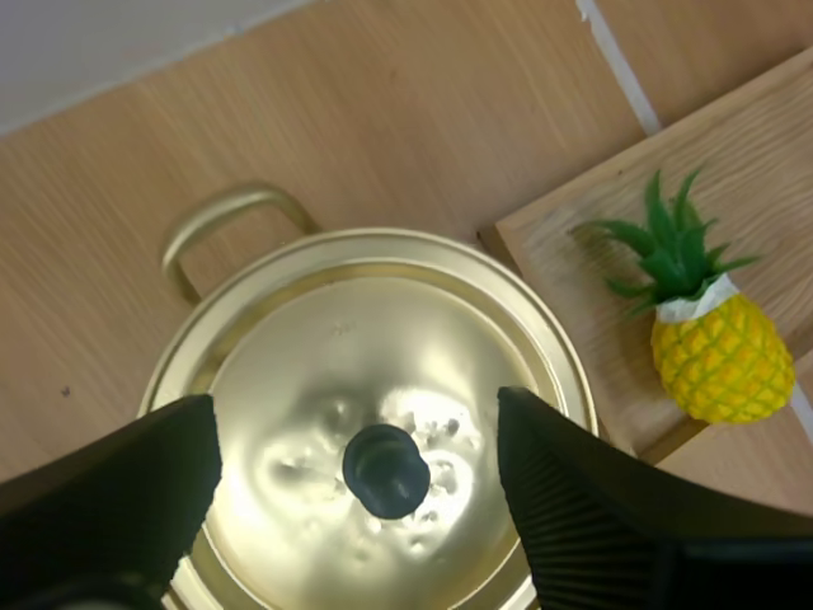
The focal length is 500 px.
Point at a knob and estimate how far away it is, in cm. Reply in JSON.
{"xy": [388, 472], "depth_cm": 15.1}
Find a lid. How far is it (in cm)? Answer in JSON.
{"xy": [370, 395], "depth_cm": 17.8}
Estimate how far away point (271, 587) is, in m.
0.173
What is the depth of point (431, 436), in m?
0.181
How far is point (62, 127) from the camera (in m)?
0.228
